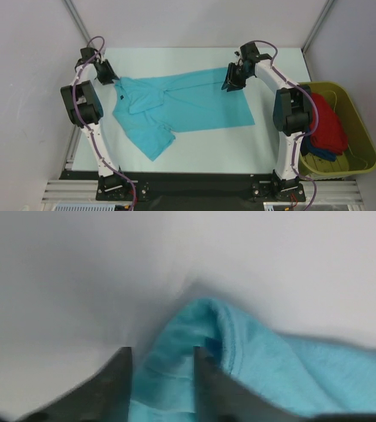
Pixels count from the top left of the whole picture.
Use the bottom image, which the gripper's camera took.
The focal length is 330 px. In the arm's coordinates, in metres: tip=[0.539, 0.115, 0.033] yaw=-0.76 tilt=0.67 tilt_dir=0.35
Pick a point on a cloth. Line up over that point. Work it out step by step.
Cloth: pixel (171, 364)
Spot straight below the gripper: (157, 350)
Offset right in the image ≈ 0.006 m
Offset up in the image ≈ -0.007 m
Image right, in the arm's axes = (cos(yaw), sin(yaw)) = (cos(-0.76), sin(-0.76)) = (0.725, -0.689)
Image up, in the arm's axes = (-sin(yaw), cos(yaw)) = (0.689, 0.725)
Move = offset right × image right + offset up × image up = 0.006 × (0.725, -0.689) + (-0.007) × (0.689, 0.725) = (0.000, -0.009) m
Goal = tip + move = (0.539, 0.115) + (0.000, -0.009) = (0.539, 0.106) m
Distance to move = √(0.000² + (-0.009)²) = 0.009 m
Lined up already (within 0.02 m)? 0.009 < 0.02, so yes
